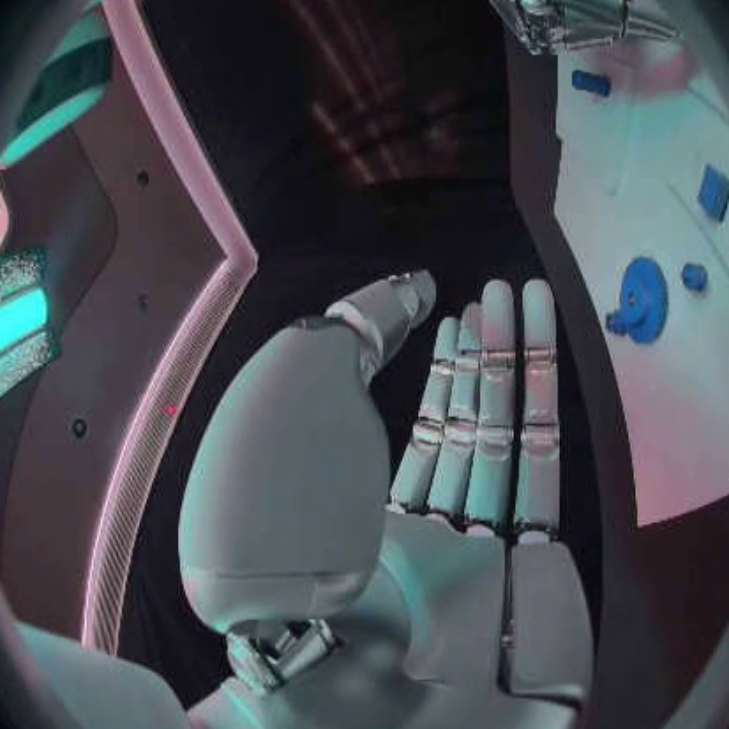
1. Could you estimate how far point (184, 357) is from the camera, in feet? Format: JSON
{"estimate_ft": 3.9}
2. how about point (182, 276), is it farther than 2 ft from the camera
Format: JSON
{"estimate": true}
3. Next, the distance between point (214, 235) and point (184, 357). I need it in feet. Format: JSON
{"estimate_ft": 2.6}
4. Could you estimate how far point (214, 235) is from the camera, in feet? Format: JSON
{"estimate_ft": 4.9}
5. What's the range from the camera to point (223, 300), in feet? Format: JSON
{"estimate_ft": 4.8}
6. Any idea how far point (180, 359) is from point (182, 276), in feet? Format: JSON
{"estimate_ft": 1.5}
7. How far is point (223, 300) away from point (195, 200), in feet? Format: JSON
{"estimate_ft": 2.1}
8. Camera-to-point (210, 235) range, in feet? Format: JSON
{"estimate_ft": 4.8}
